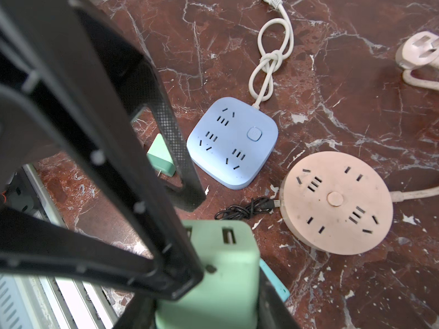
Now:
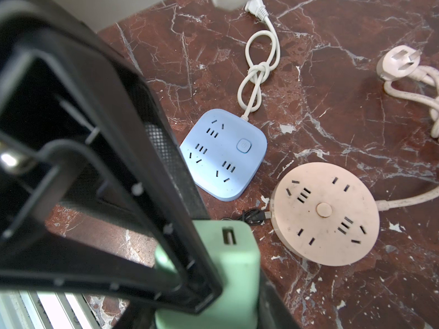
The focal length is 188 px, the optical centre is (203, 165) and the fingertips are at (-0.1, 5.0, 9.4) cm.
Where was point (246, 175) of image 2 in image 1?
[256, 163]
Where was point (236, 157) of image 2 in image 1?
[246, 145]
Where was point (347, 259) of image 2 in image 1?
[357, 248]
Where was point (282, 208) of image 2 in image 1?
[292, 197]
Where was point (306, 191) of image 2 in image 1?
[317, 179]
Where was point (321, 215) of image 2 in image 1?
[332, 204]
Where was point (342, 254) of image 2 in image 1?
[352, 243]
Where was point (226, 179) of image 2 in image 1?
[235, 167]
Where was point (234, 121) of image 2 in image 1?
[244, 110]
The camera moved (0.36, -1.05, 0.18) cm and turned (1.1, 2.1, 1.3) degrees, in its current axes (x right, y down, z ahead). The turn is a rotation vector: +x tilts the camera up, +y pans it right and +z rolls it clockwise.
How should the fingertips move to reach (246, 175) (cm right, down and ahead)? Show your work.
Match in image 1: (256, 163)
Lens distortion: small, but non-square pixels can throw off triangulation
Estimated depth ≈ 22.2 cm
Right of the camera = (x - centre x) * depth / focal length = (246 - 203) * 22.2 / 188 = 5.1 cm
Down from the camera = (y - centre y) * depth / focal length = (175 - 165) * 22.2 / 188 = 1.2 cm
From the fingertips = (right, down, depth) - fingertips = (5.1, 1.2, 22.2) - (-0.1, 5.0, 9.4) = (5.2, -3.8, 12.8) cm
Between the fingers? no
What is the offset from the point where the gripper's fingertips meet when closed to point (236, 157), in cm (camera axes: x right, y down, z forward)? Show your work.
Match in image 1: (246, 145)
Lens distortion: small
With the camera's turn undone = (246, 145) rotated by (-1.1, -2.1, -1.3) degrees = (238, 148)
Disparity in y = 148 - 157 = -9 px, too small to triangulate
Estimated depth ≈ 23.0 cm
Right of the camera = (x - centre x) * depth / focal length = (236 - 203) * 23.0 / 188 = 4.0 cm
Down from the camera = (y - centre y) * depth / focal length = (157 - 165) * 23.0 / 188 = -1.0 cm
From the fingertips = (right, down, depth) - fingertips = (4.0, -1.0, 23.0) - (-0.1, 5.0, 9.4) = (4.1, -6.0, 13.6) cm
Between the fingers? no
